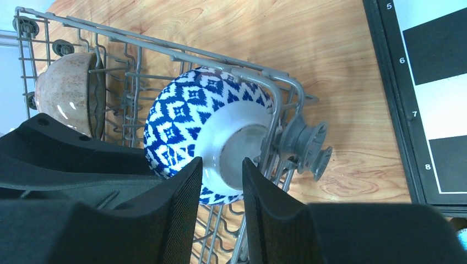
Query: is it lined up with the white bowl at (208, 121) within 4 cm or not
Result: yes
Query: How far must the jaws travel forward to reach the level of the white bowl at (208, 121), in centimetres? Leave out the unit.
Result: 1.9
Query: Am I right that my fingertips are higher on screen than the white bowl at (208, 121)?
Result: no
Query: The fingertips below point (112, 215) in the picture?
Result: no
